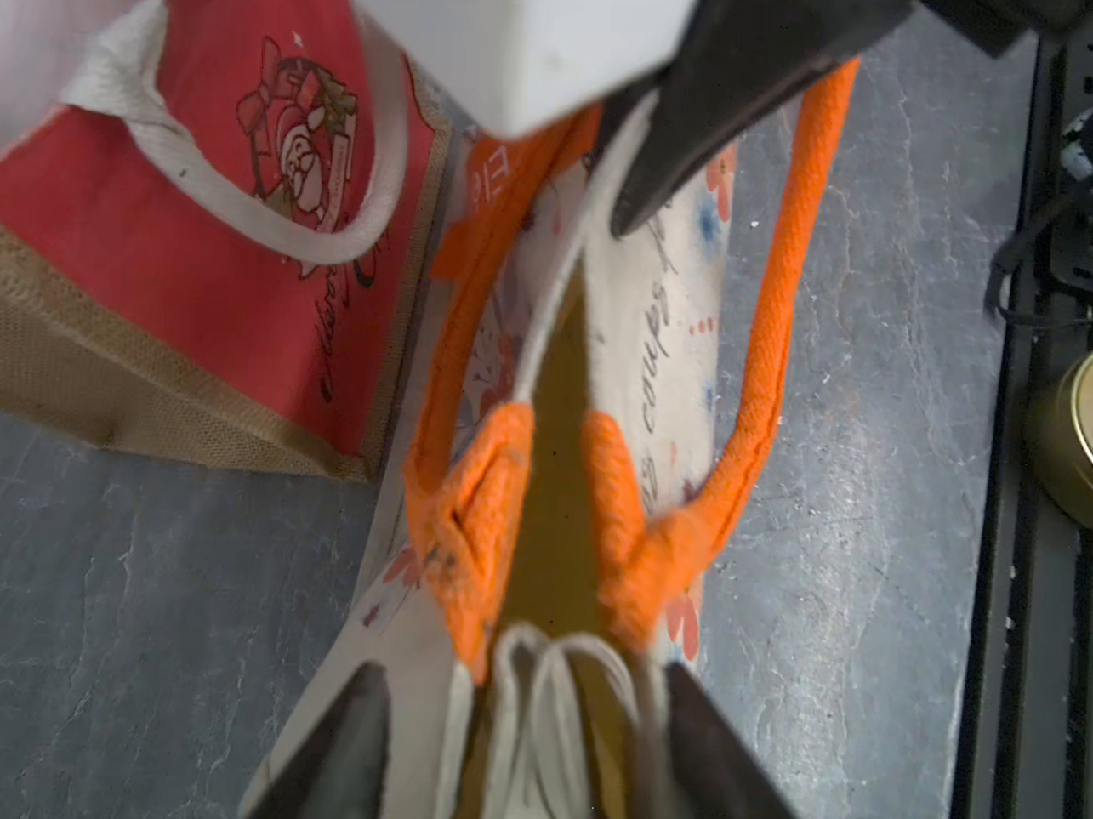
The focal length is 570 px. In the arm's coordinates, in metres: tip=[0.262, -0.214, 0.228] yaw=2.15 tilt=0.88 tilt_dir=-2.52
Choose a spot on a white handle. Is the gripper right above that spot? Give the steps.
White handle: at (112, 87)
Where the gripper would land: (546, 638)
Error right in the image ≈ -0.099 m
Error up in the image ≈ 0.120 m
Image right, in the arm's axes = (cos(yaw), sin(yaw)) = (cos(2.15), sin(2.15)) = (-0.547, 0.837)
Image up, in the arm's axes = (-sin(yaw), cos(yaw)) = (-0.837, -0.547)
Move = error right · image right + error up · image up = -0.099 · (-0.547, 0.837) + 0.120 · (-0.837, -0.547) = (-0.046, -0.149) m
New position = tip + move = (0.262, -0.214) + (-0.046, -0.149) = (0.216, -0.363) m
Length of the move = √((-0.046)² + (-0.149)²) = 0.156 m
Lined up (within 0.02 m)? 0.156 ≥ 0.02, so no
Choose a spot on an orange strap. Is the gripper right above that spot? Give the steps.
Orange strap: at (452, 548)
Where the gripper would land: (546, 638)
Error right in the image ≈ -0.013 m
Error up in the image ≈ 0.019 m
Image right, in the arm's axes = (cos(yaw), sin(yaw)) = (cos(2.15), sin(2.15)) = (-0.547, 0.837)
Image up, in the arm's axes = (-sin(yaw), cos(yaw)) = (-0.837, -0.547)
Move = error right · image right + error up · image up = -0.013 · (-0.547, 0.837) + 0.019 · (-0.837, -0.547) = (-0.009, -0.021) m
New position = tip + move = (0.262, -0.214) + (-0.009, -0.021) = (0.253, -0.235) m
Length of the move = √((-0.009)² + (-0.021)²) = 0.023 m
Lined up (within 0.02 m)? 0.023 ≥ 0.02, so no
